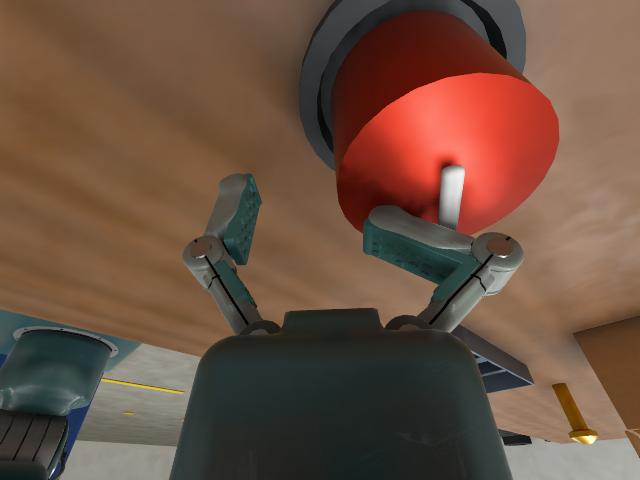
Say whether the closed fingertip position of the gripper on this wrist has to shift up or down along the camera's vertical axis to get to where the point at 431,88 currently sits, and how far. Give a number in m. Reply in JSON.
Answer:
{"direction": "up", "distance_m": 0.018}

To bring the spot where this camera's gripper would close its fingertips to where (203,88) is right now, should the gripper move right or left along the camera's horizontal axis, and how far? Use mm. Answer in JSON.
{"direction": "left", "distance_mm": 57}

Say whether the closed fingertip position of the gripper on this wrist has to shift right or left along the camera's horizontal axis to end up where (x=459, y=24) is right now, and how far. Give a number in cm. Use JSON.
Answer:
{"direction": "right", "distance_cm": 4.2}

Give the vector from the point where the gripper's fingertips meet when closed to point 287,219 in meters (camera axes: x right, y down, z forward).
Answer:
(-0.026, 0.007, 0.084)

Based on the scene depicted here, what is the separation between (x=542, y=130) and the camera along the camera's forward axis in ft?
0.273

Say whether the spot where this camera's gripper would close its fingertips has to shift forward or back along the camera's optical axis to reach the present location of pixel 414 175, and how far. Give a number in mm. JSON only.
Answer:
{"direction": "back", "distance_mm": 30}

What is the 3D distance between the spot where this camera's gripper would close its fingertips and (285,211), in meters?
0.082

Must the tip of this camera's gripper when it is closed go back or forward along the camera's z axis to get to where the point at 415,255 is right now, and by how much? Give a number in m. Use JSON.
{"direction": "back", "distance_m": 0.027}

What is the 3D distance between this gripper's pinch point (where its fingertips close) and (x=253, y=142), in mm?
63

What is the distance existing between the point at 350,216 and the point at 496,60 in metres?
0.061

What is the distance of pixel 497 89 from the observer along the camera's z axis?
0.075 metres

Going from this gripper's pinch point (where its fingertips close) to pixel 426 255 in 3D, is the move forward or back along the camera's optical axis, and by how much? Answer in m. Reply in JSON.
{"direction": "back", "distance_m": 0.030}

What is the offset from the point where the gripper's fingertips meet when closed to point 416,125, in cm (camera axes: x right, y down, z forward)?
(2.1, -1.0, -3.8)

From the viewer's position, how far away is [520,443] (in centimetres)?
793.6

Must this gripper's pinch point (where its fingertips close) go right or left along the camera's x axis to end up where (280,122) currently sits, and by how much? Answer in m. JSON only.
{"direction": "left", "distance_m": 0.024}

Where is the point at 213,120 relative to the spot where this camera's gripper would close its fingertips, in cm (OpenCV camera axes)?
(-5.7, -3.8, 2.9)

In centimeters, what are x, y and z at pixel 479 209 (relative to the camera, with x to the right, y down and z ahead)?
(5.3, -1.0, 9.9)

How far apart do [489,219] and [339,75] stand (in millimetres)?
79

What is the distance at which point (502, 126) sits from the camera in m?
0.080

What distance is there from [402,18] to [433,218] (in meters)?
0.072
